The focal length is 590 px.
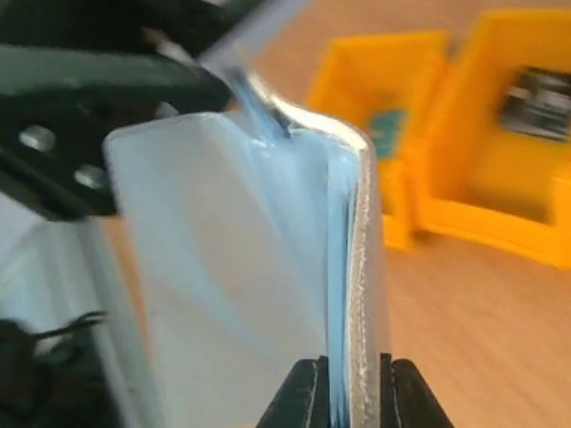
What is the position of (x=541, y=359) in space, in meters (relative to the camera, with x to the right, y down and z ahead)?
(0.175, 0.100, 0.391)

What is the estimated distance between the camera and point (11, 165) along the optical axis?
0.660 ft

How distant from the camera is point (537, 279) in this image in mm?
415

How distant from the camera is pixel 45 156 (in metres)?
0.19

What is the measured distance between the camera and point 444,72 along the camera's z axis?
46.3 centimetres

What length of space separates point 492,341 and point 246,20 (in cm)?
30.7

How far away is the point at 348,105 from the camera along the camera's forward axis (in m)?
0.56

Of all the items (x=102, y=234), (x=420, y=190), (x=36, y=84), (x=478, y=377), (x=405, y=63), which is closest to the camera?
(x=36, y=84)

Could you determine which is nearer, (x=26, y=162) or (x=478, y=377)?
(x=26, y=162)

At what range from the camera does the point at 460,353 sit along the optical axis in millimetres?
426

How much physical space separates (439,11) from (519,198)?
248 mm

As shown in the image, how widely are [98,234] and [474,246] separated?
490 mm

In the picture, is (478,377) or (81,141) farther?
(478,377)

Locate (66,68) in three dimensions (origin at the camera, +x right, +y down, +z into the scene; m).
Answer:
(-0.059, -0.040, 0.165)

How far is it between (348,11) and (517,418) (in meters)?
0.48

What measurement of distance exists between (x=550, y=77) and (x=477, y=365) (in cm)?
23.9

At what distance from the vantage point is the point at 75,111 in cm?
17.1

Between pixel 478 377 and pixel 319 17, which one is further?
pixel 319 17

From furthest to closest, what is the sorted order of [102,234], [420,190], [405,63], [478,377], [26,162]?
[102,234] → [405,63] → [420,190] → [478,377] → [26,162]

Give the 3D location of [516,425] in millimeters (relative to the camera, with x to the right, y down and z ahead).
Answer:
(153, 141, 383)

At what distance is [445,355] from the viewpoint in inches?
17.01

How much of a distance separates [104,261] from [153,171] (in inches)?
22.70

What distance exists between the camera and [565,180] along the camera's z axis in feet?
1.15
